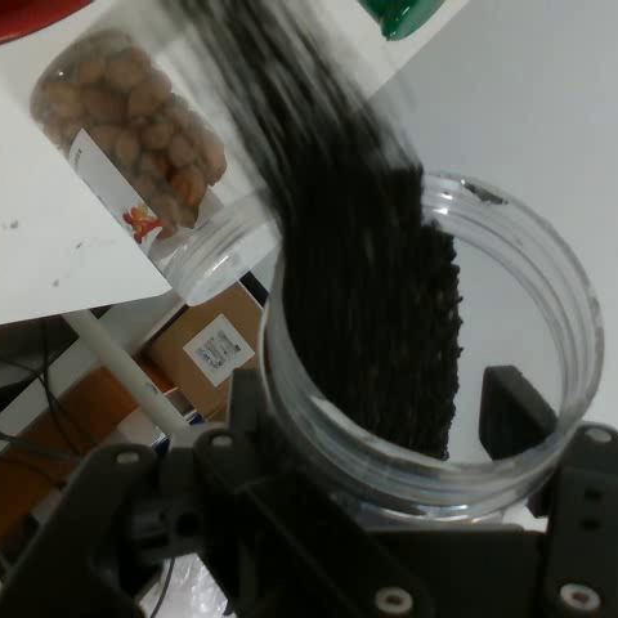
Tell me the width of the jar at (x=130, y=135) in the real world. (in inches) 2.4 inches.
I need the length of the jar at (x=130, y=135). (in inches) 5.1 inches.
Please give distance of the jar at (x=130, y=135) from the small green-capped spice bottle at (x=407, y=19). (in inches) 5.0 inches.
